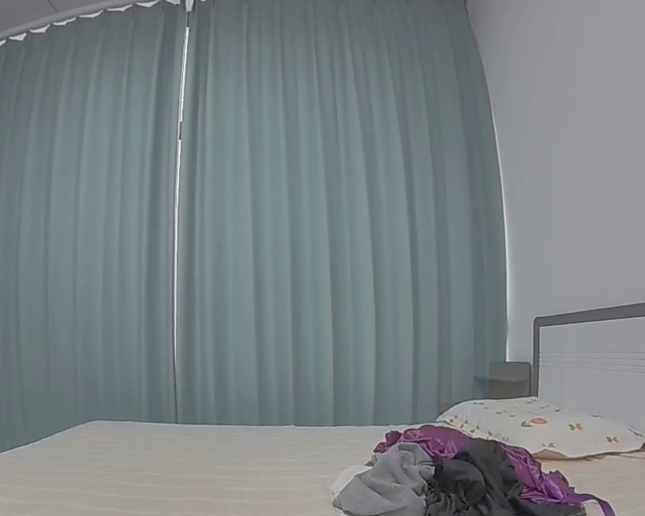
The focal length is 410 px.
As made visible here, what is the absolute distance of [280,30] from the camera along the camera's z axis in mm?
2337

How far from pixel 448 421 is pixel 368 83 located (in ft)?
5.855

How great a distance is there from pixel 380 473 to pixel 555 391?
117.8 cm

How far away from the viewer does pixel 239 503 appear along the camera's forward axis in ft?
2.166

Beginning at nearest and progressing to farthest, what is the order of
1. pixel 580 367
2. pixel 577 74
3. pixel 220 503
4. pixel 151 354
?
pixel 220 503, pixel 580 367, pixel 577 74, pixel 151 354

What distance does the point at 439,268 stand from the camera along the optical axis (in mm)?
2089

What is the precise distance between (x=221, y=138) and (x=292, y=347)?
115.2 cm

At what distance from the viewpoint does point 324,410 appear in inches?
73.71

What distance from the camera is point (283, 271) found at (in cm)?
201.3

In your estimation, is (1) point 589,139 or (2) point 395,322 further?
(2) point 395,322

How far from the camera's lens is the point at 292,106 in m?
2.219

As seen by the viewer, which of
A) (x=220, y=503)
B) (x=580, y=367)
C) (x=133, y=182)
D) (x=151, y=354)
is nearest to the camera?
(x=220, y=503)

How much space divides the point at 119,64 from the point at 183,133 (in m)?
0.679

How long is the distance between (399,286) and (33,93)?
244.5 centimetres

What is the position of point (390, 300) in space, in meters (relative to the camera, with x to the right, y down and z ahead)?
(0.333, 0.200, 2.020)

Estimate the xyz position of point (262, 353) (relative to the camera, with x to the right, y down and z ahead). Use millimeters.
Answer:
(-286, 455, 1916)

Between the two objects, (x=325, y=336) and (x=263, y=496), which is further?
(x=325, y=336)

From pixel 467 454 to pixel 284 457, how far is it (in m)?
0.541

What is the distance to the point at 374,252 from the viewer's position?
206.8 centimetres

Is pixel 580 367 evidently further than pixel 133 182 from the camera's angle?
No

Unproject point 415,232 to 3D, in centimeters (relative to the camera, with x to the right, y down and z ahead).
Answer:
(46.7, -13.5, 211.2)

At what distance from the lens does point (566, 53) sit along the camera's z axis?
1.574m

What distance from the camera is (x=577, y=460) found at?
3.170 ft
